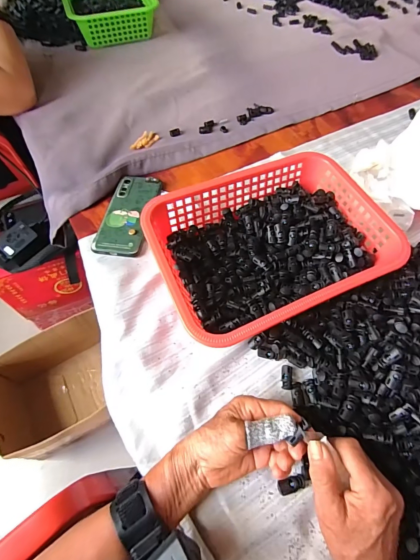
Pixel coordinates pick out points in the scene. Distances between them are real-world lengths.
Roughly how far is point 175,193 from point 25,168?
53.0 centimetres

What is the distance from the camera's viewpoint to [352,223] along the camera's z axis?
450mm

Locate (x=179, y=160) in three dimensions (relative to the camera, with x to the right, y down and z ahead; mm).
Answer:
(-55, -218, 566)

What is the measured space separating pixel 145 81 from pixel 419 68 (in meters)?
0.638

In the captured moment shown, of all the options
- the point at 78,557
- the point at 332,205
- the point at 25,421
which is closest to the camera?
the point at 78,557

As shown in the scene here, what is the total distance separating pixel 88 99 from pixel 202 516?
2.483 ft

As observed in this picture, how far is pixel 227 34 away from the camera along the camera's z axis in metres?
0.790

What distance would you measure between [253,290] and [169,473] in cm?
22.0

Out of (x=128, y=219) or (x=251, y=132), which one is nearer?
(x=128, y=219)

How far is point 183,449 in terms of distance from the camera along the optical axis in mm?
317

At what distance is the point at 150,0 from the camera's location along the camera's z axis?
2.446 feet

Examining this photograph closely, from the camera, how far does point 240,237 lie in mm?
458

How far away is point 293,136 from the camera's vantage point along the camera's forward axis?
60.7 cm

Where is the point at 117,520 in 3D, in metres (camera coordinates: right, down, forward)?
(-0.082, 0.211, 0.290)

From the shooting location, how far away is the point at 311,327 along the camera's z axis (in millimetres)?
403

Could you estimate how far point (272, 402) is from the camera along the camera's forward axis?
13.21 inches

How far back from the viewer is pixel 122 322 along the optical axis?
0.419 meters

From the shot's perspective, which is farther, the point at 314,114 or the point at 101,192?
the point at 314,114

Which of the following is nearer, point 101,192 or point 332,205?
point 332,205

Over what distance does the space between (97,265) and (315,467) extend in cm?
36.3

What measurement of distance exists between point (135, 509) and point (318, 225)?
1.270 ft

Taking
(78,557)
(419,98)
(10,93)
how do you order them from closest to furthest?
(78,557)
(10,93)
(419,98)

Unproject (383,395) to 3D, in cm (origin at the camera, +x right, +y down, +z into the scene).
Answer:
(18.8, 12.4, 34.6)
